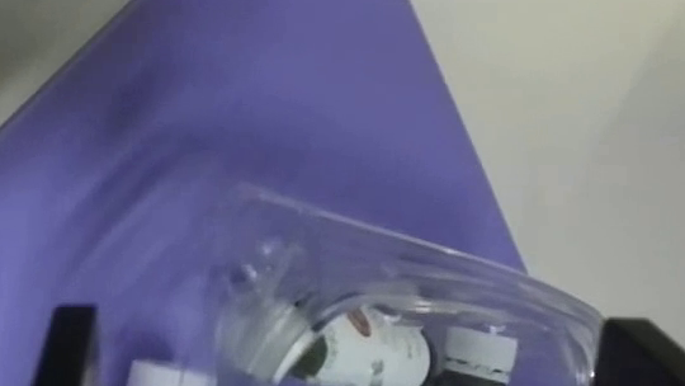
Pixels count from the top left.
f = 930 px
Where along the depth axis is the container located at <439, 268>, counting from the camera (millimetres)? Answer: 353
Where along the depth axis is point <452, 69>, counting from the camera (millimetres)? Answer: 352
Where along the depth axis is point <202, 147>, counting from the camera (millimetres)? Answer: 262
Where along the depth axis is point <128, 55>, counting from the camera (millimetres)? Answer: 242
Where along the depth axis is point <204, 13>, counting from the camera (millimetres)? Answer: 261
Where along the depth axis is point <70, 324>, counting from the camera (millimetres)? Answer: 141
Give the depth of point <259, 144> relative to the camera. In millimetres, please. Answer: 280
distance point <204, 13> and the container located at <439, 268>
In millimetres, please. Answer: 142
